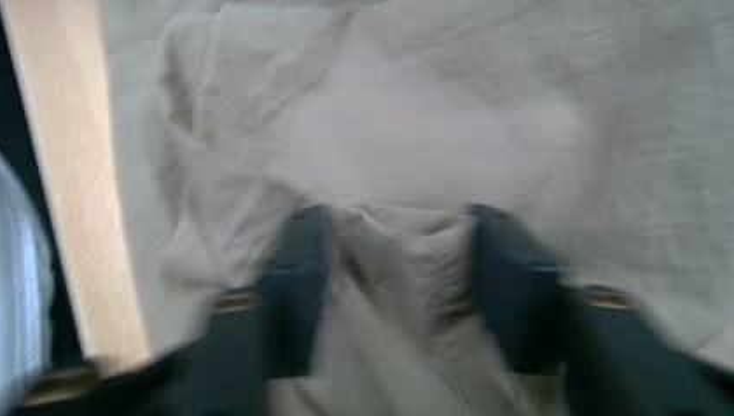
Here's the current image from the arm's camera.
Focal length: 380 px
### What's the spatial distance between the surface at (x=338, y=336) and the surface at (x=327, y=142)? I need it in cm. A rough figure will do. Return JSON.
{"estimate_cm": 6}

### What's the spatial distance between the surface at (x=32, y=21) and the surface at (x=210, y=67)? I need it in cm. A rough figure will do. Return JSON.
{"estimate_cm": 9}

### What's the spatial distance between the surface at (x=138, y=135) and the surface at (x=425, y=318)? I need it in cm. A rough figure will do. Return JSON.
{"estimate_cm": 11}

### Looking at this photo, would you say the surface at (x=32, y=21) is nearer to the camera than the surface at (x=138, y=135)? Return JSON.
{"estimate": false}

